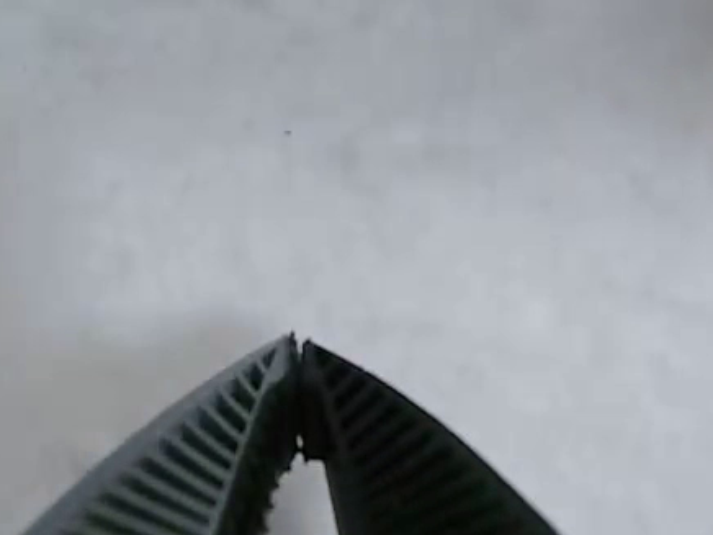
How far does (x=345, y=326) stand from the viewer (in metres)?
0.140

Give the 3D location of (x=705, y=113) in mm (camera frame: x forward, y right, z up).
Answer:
(136, 63, 28)

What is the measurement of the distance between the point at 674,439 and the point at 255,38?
10.6cm

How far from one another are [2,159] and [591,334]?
4.65 inches

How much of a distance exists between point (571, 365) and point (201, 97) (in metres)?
0.086

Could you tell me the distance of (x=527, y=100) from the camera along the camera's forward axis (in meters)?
0.138

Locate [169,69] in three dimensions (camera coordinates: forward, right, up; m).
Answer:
(0.143, -0.037, 0.039)

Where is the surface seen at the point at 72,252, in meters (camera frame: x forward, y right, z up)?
(0.144, -0.056, 0.003)

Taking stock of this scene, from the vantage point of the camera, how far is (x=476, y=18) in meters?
0.139

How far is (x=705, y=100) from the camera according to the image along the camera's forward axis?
0.446 ft

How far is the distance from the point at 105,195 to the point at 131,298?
21 mm

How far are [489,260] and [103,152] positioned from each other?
78 mm

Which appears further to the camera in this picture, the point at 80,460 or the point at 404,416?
the point at 80,460

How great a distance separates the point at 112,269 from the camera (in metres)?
0.144

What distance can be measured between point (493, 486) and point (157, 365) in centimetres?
7.2

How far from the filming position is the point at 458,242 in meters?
0.139

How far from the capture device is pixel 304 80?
14.1 cm

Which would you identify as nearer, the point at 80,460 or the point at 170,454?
the point at 170,454

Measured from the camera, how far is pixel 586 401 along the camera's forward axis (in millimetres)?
137

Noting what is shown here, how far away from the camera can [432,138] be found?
0.457ft
